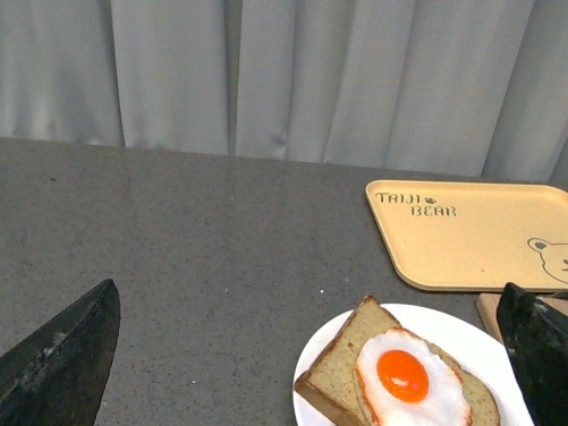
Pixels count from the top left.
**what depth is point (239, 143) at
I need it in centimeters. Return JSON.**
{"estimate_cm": 71.5}

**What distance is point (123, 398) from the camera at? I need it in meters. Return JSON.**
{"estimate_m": 0.355}

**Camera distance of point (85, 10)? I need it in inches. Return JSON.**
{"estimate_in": 24.4}

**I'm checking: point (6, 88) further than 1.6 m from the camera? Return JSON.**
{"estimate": false}

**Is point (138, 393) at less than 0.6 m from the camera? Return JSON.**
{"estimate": true}

